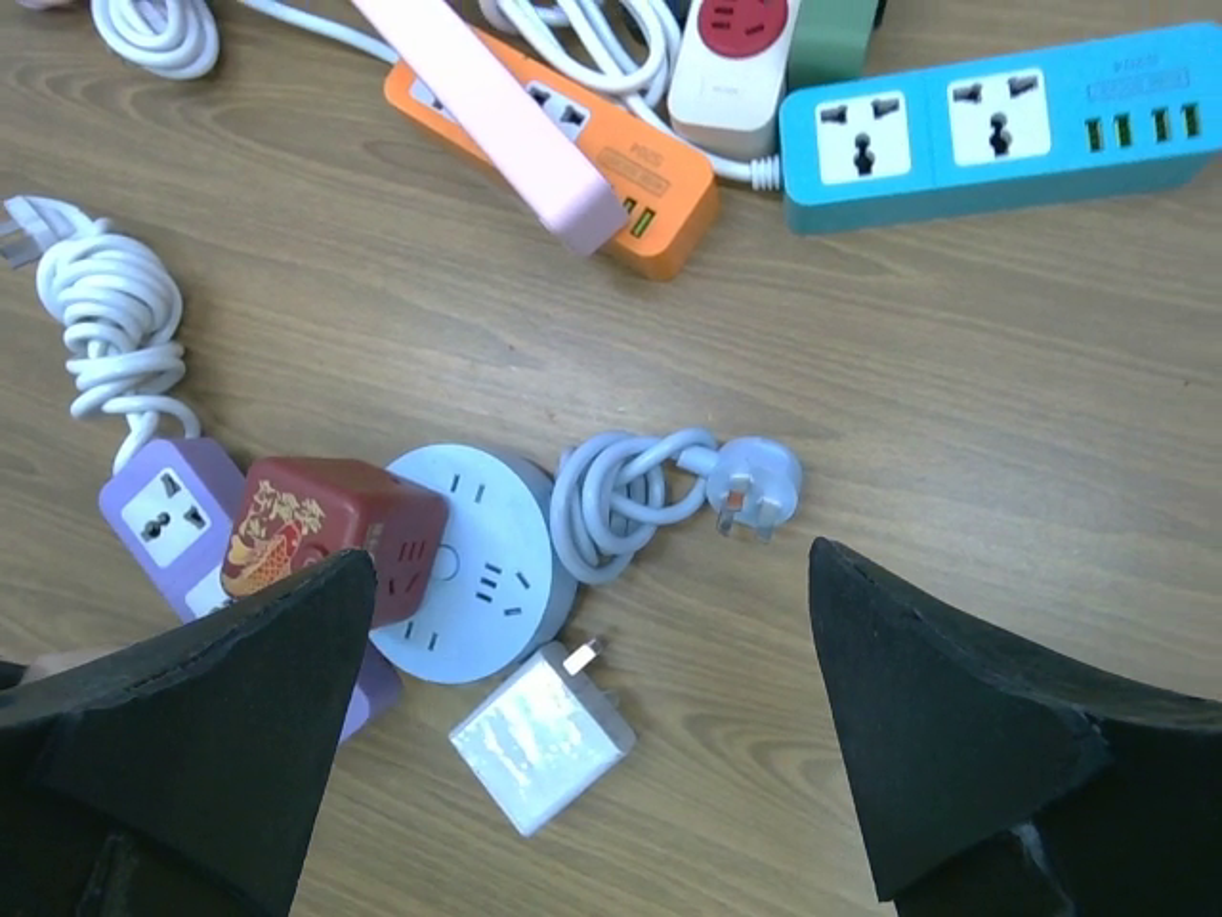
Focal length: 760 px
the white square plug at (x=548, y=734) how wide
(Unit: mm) 59 mm.
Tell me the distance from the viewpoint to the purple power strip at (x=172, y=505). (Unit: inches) 13.1 in.
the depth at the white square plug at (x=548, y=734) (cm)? 30.3 cm.
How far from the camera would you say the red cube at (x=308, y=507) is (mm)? 266 mm.
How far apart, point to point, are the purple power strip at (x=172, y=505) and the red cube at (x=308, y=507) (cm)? 11.0 cm.
